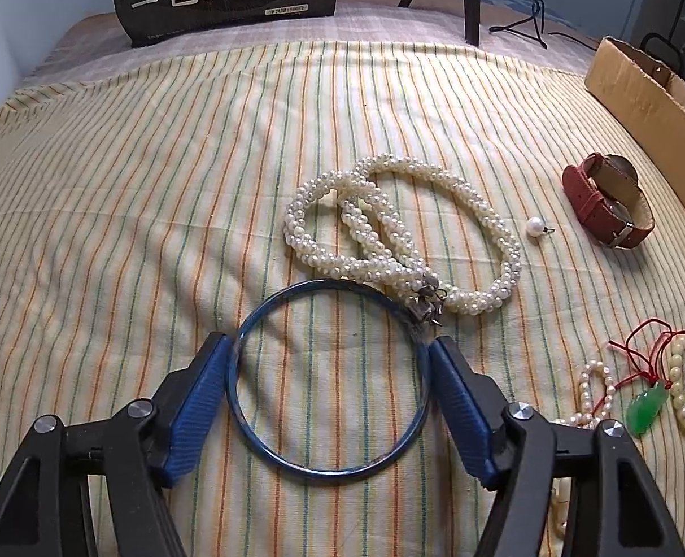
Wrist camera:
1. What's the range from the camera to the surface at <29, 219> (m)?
0.133 metres or so.
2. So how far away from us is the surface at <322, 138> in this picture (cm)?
17.3 centimetres from the camera.
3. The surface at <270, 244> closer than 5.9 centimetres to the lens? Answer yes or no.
No
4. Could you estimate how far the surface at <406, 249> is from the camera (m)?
Looks like 0.136 metres.
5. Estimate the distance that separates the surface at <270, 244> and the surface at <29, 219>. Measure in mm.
Around 146 millimetres.
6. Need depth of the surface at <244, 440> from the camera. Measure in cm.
About 10.0 centimetres from the camera.
